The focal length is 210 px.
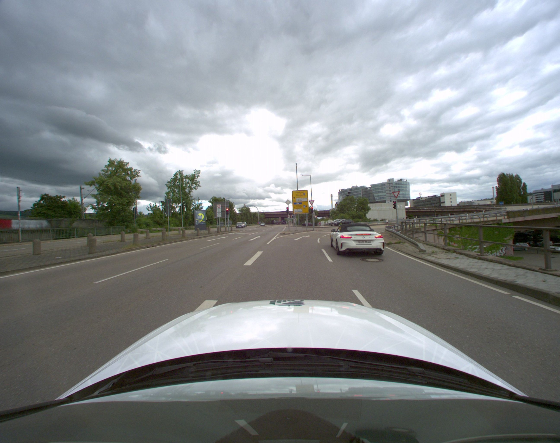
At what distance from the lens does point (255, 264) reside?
7131 millimetres

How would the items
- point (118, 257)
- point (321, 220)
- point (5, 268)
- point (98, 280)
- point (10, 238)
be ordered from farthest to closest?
point (321, 220), point (10, 238), point (118, 257), point (5, 268), point (98, 280)

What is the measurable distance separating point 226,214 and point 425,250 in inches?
1047

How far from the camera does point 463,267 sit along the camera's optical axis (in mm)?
6003

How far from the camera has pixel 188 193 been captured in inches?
1885

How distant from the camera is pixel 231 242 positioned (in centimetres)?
1449

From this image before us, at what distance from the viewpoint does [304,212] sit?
2936 cm

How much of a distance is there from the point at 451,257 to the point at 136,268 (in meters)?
10.8

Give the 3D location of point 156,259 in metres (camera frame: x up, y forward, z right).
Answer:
(-1.56, 8.53, -5.19)

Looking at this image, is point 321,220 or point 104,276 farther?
point 321,220

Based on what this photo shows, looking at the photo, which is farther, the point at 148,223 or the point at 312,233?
the point at 148,223

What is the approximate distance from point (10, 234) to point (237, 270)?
3144 cm

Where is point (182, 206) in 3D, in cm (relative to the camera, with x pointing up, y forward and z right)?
(312, 4826, -2326)

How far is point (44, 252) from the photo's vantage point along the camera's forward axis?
10324 mm

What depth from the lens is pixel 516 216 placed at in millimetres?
32555

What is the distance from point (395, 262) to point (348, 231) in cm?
204

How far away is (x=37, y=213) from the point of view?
113 feet

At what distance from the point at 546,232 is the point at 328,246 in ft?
25.5

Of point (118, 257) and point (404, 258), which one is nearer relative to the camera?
point (404, 258)

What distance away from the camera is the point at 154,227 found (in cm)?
3549

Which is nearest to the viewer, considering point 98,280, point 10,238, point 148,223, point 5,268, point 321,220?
point 98,280

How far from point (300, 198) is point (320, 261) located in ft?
73.4

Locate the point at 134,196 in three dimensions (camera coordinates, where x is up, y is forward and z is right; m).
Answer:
(3.47, 30.84, -22.01)
